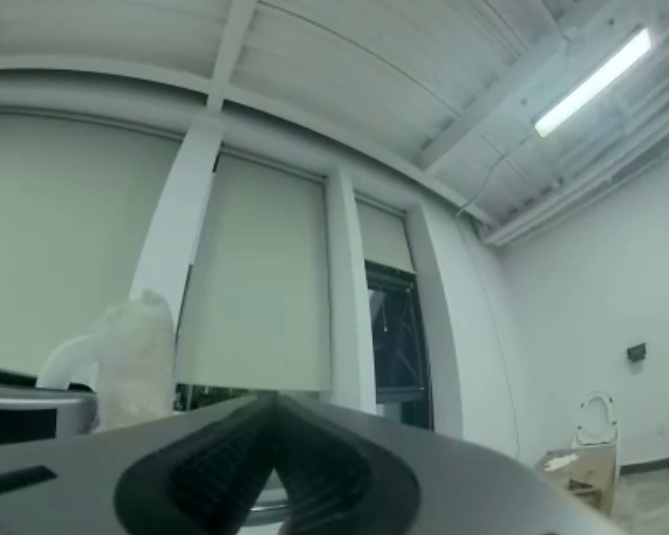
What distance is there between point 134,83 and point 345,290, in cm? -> 181.5 cm
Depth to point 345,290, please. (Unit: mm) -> 1349 mm
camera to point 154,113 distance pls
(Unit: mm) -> 1106 mm
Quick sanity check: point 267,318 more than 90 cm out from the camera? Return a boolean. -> true
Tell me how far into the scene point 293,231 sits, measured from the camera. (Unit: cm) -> 147.3 cm
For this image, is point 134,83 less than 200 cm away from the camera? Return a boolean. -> true
